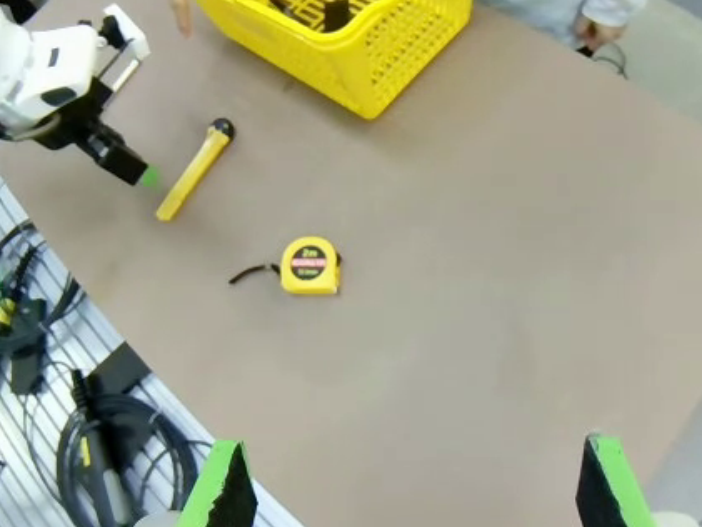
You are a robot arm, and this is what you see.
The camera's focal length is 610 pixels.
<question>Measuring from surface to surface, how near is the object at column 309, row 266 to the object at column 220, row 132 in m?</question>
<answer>0.118</answer>
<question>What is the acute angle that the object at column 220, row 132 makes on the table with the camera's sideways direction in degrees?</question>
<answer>58</answer>
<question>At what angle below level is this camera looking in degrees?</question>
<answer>65</answer>
